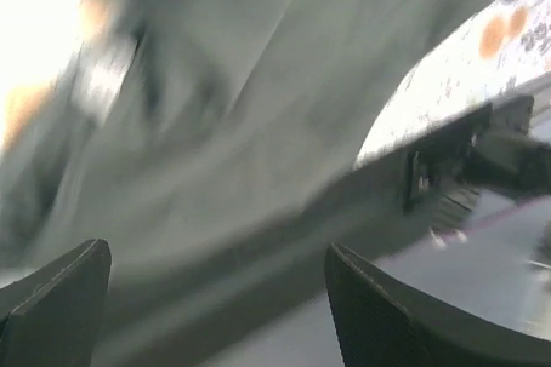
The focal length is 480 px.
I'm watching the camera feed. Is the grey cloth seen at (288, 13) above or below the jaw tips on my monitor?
Above.
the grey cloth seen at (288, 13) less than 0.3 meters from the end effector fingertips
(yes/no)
Yes.
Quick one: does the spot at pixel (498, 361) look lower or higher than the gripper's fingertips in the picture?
Lower.
